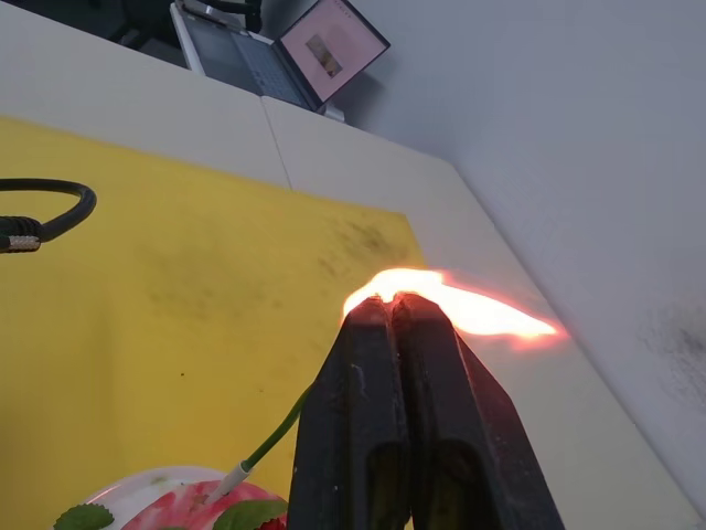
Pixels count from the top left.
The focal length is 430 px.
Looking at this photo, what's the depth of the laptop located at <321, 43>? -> Its depth is about 105.4 cm.
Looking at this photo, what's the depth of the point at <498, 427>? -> Its depth is about 6.2 cm.
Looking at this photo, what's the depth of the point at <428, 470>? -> Its depth is about 6.1 cm.
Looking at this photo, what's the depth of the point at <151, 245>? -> Its depth is about 30.5 cm.
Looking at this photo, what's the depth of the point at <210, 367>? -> Its depth is about 26.4 cm.
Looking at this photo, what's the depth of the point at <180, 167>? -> Its depth is about 37.8 cm.
